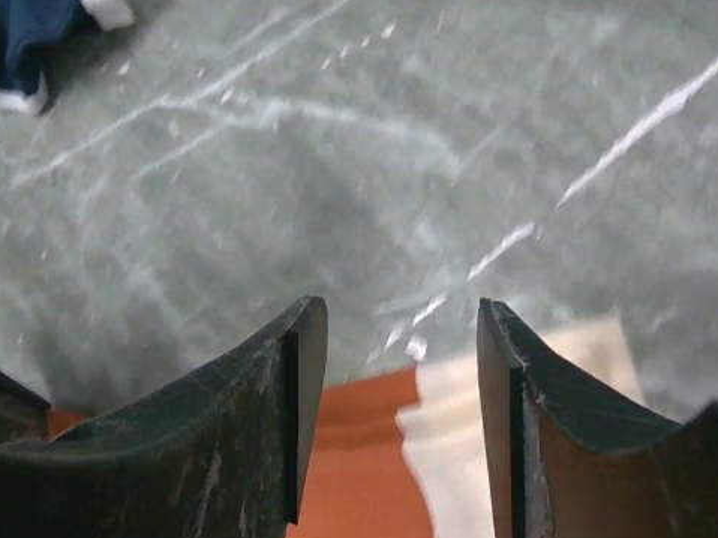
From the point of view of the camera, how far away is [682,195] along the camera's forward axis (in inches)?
8.14

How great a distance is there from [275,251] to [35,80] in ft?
0.538

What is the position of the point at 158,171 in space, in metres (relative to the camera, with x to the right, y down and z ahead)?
(-0.094, -0.046, 0.315)

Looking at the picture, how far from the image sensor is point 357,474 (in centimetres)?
24.2

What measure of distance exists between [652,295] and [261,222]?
0.530 feet

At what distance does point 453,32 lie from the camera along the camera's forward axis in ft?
0.816

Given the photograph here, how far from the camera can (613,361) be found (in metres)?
0.214

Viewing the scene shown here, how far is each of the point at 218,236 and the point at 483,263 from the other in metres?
0.123

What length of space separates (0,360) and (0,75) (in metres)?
0.149

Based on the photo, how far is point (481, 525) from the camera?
0.728 ft

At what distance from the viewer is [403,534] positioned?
23.3 cm

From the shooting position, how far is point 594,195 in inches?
8.68

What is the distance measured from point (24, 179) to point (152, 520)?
13.60 inches

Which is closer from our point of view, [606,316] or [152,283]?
[606,316]

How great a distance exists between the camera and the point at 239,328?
28.8 centimetres

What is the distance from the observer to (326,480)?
249mm

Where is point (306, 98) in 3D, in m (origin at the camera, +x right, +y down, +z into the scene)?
(-0.022, -0.073, 0.279)

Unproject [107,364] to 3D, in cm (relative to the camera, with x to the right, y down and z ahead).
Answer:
(-11.7, 4.5, 32.2)

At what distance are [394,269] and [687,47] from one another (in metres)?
0.132

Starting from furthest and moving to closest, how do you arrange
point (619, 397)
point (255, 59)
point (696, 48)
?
point (255, 59) → point (696, 48) → point (619, 397)

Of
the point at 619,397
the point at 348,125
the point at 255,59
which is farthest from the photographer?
the point at 255,59

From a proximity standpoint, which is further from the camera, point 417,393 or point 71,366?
point 71,366

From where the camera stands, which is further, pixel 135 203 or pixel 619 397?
pixel 135 203
